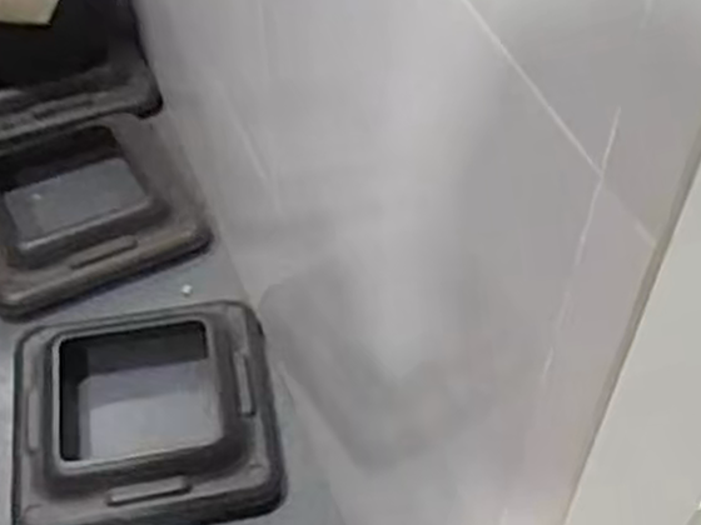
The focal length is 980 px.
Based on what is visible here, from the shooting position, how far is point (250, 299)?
5.541ft

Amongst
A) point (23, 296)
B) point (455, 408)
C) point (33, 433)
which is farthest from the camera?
point (23, 296)

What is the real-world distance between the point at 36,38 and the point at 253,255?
546 millimetres

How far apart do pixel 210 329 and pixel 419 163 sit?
450mm

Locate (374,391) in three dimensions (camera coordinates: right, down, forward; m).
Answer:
(0.037, 0.196, 1.479)

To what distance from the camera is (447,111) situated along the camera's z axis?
1395 millimetres

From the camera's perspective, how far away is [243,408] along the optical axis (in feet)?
5.131

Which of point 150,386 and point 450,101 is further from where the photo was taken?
point 150,386

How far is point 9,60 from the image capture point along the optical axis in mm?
1848

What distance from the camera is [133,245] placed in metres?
1.753

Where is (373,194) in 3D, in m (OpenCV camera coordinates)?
(0.038, -0.108, 1.563)

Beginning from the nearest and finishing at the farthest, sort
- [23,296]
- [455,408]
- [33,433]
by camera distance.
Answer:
[455,408]
[33,433]
[23,296]

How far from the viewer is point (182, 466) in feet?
4.741

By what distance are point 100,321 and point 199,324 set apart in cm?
17.2

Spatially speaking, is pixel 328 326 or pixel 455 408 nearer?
pixel 455 408

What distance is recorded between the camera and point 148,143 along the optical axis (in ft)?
6.108

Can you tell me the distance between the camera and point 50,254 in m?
1.749

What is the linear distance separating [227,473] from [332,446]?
0.162 meters

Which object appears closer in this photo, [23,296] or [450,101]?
[450,101]

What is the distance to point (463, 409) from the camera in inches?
51.79

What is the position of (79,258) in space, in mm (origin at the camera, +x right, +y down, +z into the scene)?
(-459, -6, 1723)

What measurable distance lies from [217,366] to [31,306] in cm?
33.7

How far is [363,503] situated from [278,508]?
0.134 meters
